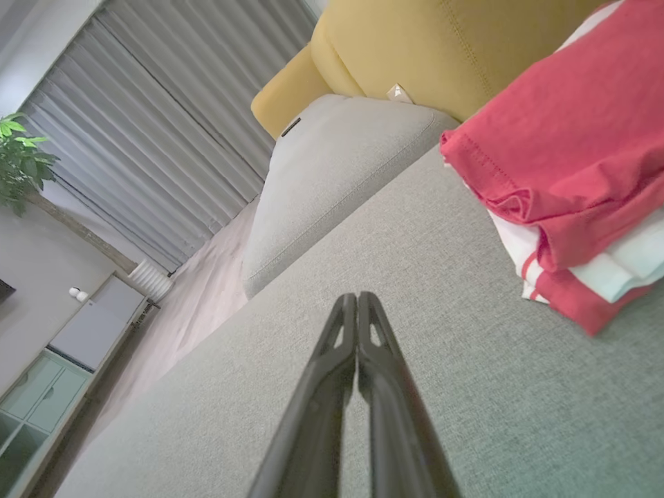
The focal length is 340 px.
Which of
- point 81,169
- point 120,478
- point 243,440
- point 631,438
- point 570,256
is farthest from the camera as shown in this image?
point 81,169

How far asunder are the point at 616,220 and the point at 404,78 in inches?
31.40

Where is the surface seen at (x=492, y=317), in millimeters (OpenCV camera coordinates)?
(88, 37, 179)

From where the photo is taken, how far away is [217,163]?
3817 mm

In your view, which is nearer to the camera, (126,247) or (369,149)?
(369,149)

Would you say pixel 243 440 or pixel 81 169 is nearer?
pixel 243 440

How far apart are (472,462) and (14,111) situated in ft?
14.925

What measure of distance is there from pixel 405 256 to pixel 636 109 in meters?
0.162

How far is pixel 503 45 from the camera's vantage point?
51.6 centimetres

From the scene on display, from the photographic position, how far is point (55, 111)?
3.447 metres

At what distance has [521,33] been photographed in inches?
20.02

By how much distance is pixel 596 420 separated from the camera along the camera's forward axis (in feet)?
0.392

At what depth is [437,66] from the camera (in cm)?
61.1

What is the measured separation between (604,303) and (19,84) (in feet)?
14.748

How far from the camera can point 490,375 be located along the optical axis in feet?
0.521

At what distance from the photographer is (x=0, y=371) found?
206.5cm

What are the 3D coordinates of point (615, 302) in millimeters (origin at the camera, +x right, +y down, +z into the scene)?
(122, 23, 135)

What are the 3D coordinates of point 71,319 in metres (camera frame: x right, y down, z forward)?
(-1.792, 0.490, 2.388)

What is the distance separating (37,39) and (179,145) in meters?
1.370

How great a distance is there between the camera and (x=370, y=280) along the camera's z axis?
0.917ft

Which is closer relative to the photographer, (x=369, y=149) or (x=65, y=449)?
(x=369, y=149)

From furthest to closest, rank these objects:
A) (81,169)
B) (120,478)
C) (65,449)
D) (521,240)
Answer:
(81,169) → (65,449) → (120,478) → (521,240)

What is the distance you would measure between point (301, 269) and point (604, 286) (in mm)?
317
